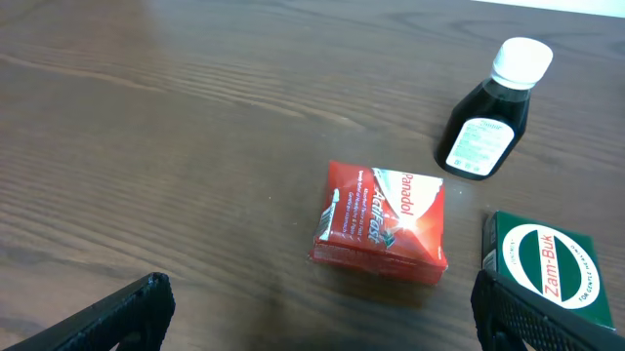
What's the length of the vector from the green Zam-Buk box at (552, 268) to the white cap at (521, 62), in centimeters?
13.0
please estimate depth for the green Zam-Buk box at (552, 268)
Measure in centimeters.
19.5
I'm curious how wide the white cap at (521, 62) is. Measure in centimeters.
3.0
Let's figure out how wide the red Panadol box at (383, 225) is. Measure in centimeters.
7.9
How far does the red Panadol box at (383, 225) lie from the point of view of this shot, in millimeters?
204
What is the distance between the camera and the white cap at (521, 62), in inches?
7.7
